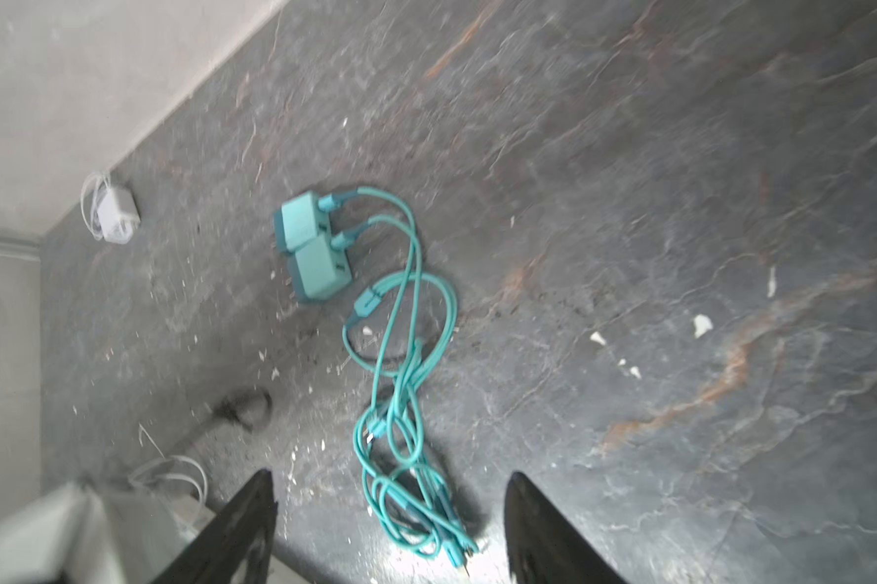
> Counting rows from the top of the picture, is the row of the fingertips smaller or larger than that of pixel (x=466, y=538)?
Smaller
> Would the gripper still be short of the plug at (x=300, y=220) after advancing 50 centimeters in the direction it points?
No
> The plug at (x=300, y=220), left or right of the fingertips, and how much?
Left 7.4 centimeters
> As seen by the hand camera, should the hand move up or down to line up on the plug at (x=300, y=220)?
Up
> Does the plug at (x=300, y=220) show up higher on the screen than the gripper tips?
Yes
